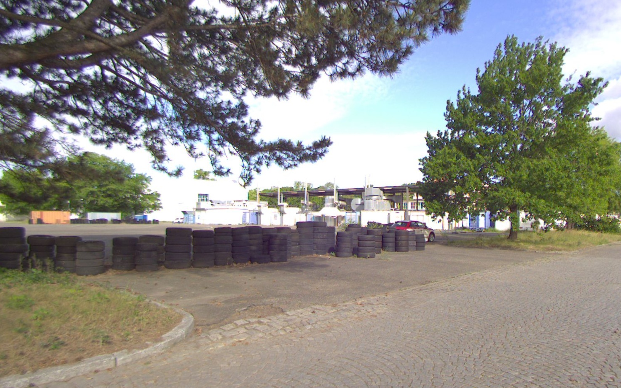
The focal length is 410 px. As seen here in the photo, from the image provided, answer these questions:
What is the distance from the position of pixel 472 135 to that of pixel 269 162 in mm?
16201

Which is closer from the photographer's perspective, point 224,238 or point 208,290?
point 208,290

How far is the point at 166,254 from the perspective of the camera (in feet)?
40.6

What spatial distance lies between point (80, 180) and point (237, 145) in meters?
3.24

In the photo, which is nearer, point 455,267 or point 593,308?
point 593,308

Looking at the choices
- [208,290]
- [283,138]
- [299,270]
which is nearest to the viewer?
[208,290]

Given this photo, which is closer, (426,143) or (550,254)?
(550,254)

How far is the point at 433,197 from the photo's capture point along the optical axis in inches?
924

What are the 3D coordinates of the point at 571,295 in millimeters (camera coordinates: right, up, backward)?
(5139, -1911, -7655)

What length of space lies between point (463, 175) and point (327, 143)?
14.0 metres

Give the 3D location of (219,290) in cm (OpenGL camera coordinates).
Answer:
(-181, -187, -836)

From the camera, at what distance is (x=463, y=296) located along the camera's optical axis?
25.7ft

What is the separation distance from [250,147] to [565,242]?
800 inches

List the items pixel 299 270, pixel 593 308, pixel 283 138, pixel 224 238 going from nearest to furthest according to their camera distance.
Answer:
pixel 593 308
pixel 283 138
pixel 299 270
pixel 224 238

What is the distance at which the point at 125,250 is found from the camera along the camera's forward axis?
38.1 ft

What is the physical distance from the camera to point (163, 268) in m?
11.5

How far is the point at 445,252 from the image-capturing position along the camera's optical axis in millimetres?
17032

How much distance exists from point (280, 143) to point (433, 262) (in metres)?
6.52

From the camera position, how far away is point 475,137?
73.7 ft

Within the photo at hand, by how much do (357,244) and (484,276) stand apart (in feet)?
18.3

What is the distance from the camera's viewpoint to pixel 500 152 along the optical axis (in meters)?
23.6

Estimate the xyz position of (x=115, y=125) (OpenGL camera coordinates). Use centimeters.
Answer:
(-561, 189, -1259)

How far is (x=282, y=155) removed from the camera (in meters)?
9.69
